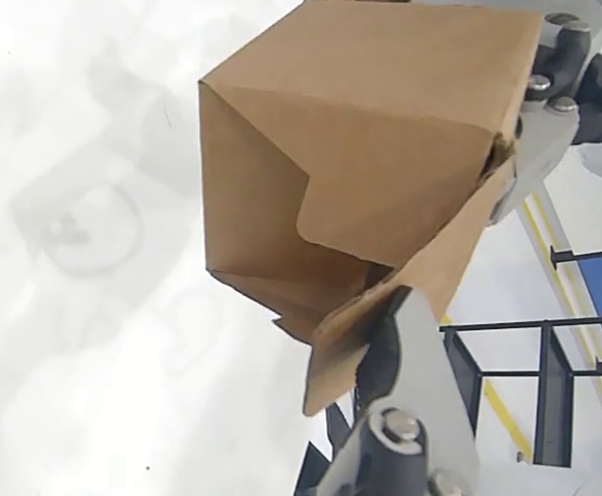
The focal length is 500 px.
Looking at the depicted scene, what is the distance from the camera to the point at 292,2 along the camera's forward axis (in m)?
0.586

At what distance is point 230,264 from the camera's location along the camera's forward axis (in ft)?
0.585

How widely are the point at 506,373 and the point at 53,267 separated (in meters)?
2.600

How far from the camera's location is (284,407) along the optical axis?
460 mm

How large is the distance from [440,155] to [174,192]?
0.895 ft

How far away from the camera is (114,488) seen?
0.941 feet

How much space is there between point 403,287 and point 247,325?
0.312 meters

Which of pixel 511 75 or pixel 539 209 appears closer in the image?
pixel 511 75

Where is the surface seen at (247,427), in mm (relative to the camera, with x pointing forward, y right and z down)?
(410, -41, 146)

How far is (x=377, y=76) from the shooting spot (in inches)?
5.79

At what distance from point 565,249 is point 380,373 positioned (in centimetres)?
424.1

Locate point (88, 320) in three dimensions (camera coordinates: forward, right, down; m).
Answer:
(0.290, -0.128, 0.045)

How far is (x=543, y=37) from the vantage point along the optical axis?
0.211m

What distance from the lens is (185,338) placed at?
0.364 m

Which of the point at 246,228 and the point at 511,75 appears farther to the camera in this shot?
the point at 246,228

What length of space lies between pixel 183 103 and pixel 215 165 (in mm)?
270

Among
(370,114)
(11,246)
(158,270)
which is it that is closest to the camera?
(370,114)

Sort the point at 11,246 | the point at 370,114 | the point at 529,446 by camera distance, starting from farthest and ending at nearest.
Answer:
the point at 529,446 → the point at 11,246 → the point at 370,114

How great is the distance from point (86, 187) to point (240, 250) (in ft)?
0.584

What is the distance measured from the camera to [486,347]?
263.8 centimetres

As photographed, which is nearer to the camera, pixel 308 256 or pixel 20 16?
pixel 308 256

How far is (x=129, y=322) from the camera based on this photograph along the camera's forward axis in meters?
0.318

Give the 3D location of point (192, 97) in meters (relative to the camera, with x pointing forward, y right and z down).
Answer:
(0.412, -0.087, -0.126)
